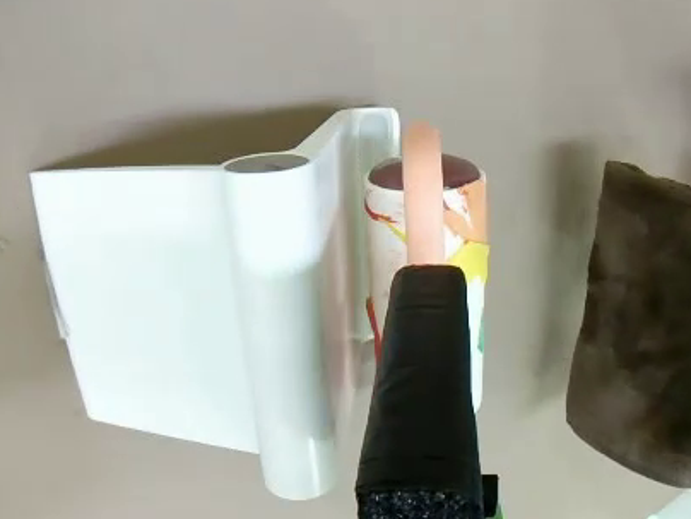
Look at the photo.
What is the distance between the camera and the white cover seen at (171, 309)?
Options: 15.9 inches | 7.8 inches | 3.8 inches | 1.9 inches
7.8 inches
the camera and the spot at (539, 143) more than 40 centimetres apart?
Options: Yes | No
No
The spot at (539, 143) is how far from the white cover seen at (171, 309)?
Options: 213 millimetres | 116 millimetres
213 millimetres
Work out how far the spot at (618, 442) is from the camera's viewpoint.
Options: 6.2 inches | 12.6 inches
12.6 inches
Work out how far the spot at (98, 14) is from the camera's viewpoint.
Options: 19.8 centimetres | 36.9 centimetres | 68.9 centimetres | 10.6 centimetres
19.8 centimetres
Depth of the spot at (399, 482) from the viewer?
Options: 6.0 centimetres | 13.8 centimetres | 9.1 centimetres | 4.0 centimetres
9.1 centimetres
